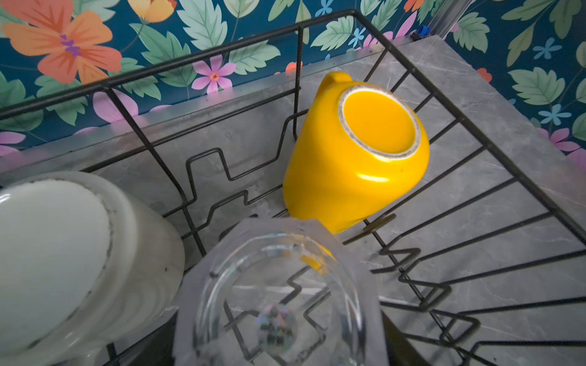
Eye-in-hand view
Prompt: which one closer to camera, the surface at column 350, row 307 or the surface at column 139, row 293? Format: JSON
Response: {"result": "surface at column 350, row 307"}

Prompt: Find the distance between the surface at column 208, row 324 and the camera. Answer in cm. Roughly is fine. Format: JSON
Response: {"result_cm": 7}

Prompt: Which is nearer to us in this shot, the surface at column 73, row 209 or the surface at column 202, row 349? Format: JSON
Response: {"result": "surface at column 202, row 349"}

Prompt: Find out if the surface at column 37, row 77 is farther than 40 cm from the camera
Format: JSON
Response: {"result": false}

Prompt: distance camera the surface at column 65, row 253
Answer in cm. Roughly is fine. Format: JSON
Response: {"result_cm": 9}

Prompt: Taking depth into account, what's the distance between the surface at column 350, row 307 and the surface at column 208, row 324? Answer in cm. Roughly is fine. Format: JSON
Response: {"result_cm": 5}

